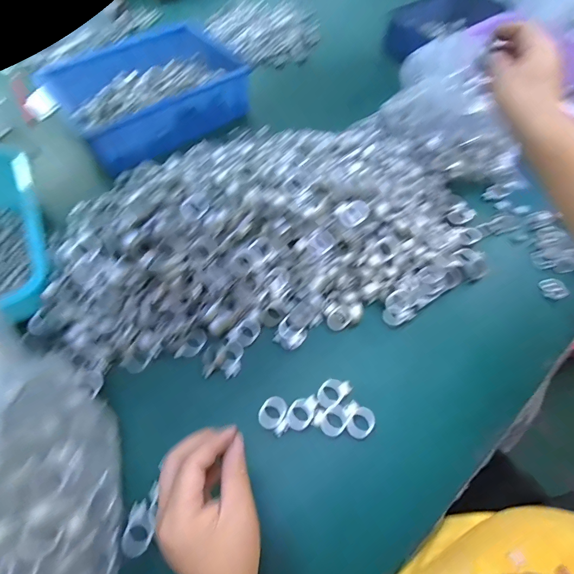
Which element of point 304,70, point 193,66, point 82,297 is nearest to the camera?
point 82,297

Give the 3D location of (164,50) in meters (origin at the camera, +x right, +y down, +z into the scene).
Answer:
(-0.224, -0.432, 0.618)

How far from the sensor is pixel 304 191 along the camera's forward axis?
0.38m

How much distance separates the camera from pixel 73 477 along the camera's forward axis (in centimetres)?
24.8

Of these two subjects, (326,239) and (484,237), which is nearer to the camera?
(326,239)

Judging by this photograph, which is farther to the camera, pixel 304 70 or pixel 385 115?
pixel 304 70

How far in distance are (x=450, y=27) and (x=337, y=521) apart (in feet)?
3.16

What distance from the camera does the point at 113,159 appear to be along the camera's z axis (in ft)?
1.80

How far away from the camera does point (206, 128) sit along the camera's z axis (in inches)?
22.55

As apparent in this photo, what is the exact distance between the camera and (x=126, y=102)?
22.11 inches

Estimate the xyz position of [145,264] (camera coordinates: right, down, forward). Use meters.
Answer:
(-0.151, -0.024, 0.363)

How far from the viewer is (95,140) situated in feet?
1.75

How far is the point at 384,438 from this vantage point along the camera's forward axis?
1.304ft

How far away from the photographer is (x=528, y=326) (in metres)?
0.42

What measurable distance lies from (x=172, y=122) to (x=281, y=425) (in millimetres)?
490

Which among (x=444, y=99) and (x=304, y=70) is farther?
(x=304, y=70)

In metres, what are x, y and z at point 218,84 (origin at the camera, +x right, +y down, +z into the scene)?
(-0.110, -0.326, 0.544)

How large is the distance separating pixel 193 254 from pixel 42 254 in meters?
0.18

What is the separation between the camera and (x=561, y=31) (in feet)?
2.13

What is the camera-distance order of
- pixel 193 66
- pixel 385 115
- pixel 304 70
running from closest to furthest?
pixel 385 115
pixel 193 66
pixel 304 70

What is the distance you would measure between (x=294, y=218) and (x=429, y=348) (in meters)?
0.25

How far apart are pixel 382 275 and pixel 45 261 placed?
1.283 feet

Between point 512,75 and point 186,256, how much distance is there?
0.37 metres
